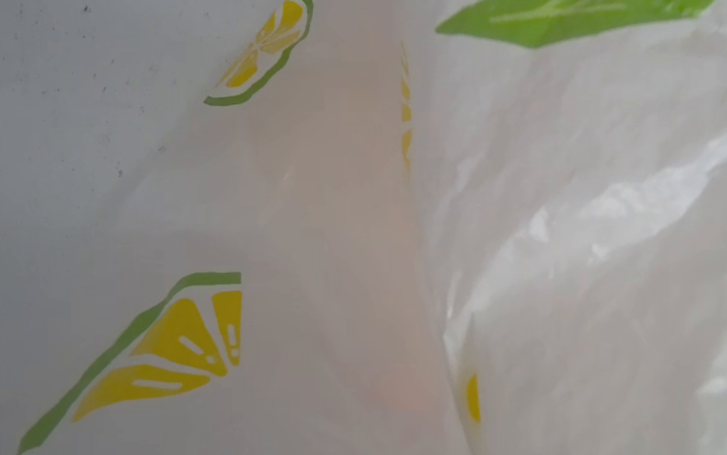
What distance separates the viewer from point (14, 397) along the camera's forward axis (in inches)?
8.37

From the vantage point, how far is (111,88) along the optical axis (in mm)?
272

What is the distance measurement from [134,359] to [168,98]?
122 millimetres

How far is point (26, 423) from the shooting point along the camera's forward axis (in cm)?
20.9

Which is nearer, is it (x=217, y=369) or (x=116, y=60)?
(x=217, y=369)

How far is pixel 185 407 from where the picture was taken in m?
0.216

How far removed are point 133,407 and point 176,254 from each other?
0.208ft

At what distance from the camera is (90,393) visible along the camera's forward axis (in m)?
0.216

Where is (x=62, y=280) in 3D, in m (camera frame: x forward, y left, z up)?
(0.233, 0.118, -0.022)

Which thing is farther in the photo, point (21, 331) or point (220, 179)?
point (220, 179)

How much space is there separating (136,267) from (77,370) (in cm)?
4.4

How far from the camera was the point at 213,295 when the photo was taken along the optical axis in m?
0.238

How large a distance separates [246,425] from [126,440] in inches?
1.64

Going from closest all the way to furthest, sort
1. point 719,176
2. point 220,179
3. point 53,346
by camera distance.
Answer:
point 719,176, point 53,346, point 220,179

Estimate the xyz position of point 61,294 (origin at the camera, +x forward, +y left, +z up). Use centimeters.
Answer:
(23.1, 11.7, -2.6)

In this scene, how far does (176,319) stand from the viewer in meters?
0.232

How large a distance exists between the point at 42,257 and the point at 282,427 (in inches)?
4.61

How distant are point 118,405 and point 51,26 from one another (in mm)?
174

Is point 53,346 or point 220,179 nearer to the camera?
point 53,346

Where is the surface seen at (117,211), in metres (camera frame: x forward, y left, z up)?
(0.249, 0.104, 0.005)

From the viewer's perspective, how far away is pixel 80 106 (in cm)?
26.6

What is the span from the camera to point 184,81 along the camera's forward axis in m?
0.282

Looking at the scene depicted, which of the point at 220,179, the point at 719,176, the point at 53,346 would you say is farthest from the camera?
the point at 220,179
